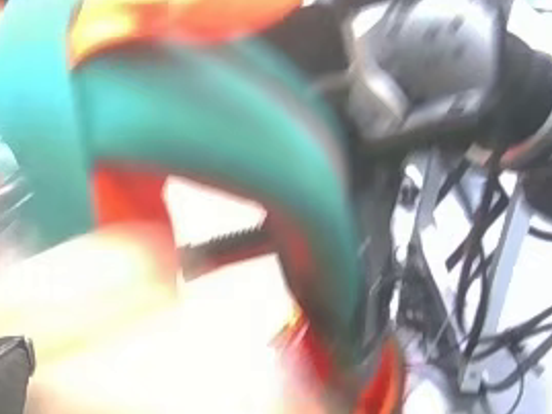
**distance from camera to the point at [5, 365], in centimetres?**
Close to 8.8 centimetres.

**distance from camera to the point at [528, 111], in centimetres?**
Close to 36.3 centimetres.

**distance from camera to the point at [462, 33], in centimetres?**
Close to 30.8 centimetres.

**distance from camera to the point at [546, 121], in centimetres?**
Close to 37.7 centimetres.

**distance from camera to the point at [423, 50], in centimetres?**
Close to 30.4 centimetres.

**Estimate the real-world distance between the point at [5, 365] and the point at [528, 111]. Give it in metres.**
Straight line: 0.313 metres.

